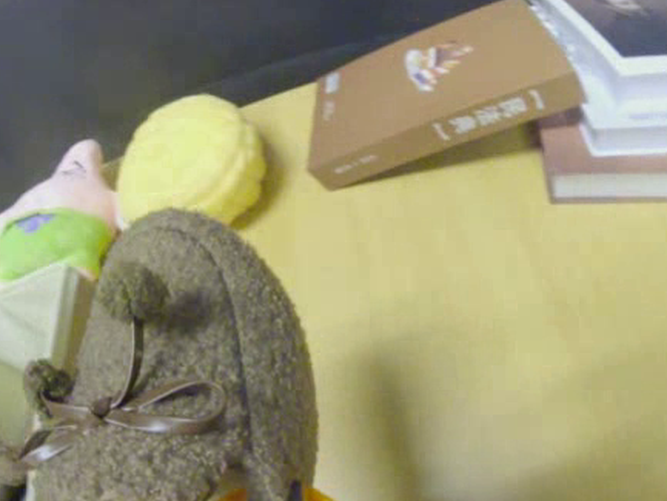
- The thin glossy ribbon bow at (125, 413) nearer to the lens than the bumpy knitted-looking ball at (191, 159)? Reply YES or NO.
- YES
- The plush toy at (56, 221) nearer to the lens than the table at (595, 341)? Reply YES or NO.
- NO
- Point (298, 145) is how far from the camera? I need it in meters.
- 0.554 meters
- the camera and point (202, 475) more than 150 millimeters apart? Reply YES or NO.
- NO
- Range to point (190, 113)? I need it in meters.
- 0.491 meters
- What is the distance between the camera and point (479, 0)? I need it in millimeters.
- 659 millimeters
